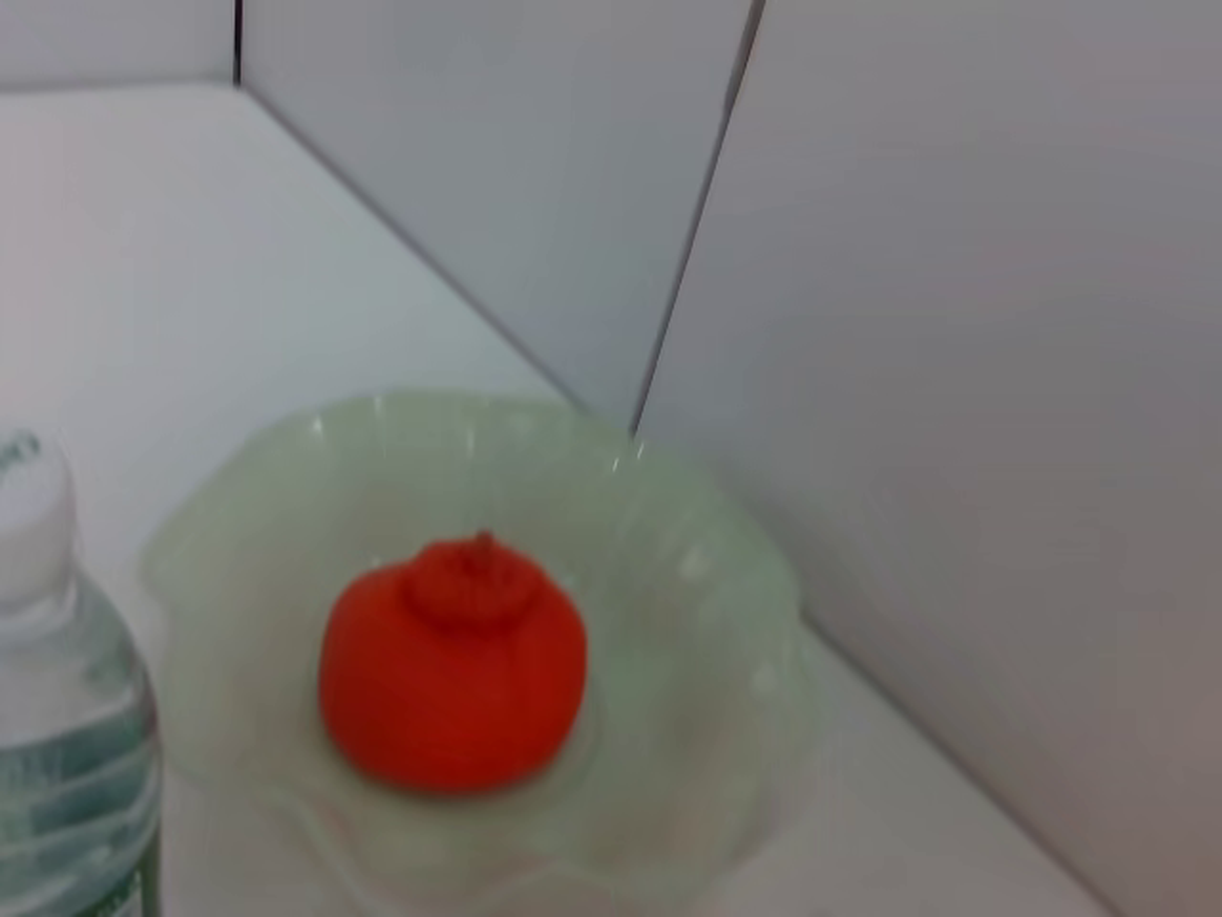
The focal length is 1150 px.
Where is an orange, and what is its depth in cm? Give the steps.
Position in the image: (451, 663)
Opposite edges: (321, 662), (585, 662)
Span in pixels = 585 - 321 = 264 px
Real span ≈ 8.4 cm
Depth = focal length * real span / span in pixels = 1150 * 8.4 / 264 = 36.6 cm
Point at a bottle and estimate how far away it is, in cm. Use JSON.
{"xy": [58, 719], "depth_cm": 21.8}
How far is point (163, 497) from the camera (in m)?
0.451
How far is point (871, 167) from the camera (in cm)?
40.0
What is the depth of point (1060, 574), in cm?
38.6
